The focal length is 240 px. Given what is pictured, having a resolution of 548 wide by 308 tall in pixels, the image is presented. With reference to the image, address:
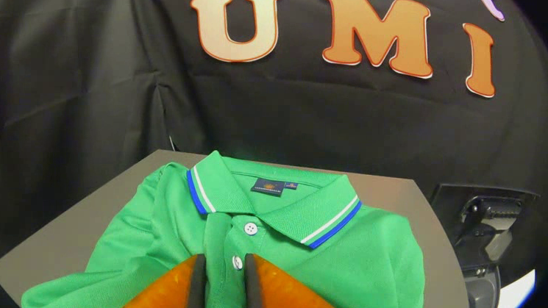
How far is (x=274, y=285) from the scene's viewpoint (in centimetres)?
10.1

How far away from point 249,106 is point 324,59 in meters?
0.354

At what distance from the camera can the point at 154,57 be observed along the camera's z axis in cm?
88.6

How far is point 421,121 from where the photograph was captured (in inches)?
28.89

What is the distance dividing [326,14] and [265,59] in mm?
293

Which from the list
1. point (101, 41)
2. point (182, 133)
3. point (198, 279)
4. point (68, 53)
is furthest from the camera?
point (182, 133)

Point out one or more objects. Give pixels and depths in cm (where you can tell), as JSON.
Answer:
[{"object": "green polo shirt", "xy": [366, 253]}, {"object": "grey table", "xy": [65, 246], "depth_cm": 16.1}, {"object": "dark washing machine", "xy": [484, 231]}]

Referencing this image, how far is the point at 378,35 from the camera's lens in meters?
0.651

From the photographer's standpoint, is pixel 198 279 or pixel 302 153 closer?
pixel 198 279

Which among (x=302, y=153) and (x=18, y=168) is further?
(x=302, y=153)

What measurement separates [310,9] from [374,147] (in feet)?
1.945

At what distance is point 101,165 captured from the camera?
0.753 m

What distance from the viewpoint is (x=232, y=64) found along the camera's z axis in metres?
0.847

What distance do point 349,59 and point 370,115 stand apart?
224 mm

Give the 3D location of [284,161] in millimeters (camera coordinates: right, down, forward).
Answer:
(43, 34, 984)

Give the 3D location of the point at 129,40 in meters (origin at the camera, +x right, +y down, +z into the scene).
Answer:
(-0.563, -0.560, 0.763)

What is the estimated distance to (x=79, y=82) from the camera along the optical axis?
2.009 feet

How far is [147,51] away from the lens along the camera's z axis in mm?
857
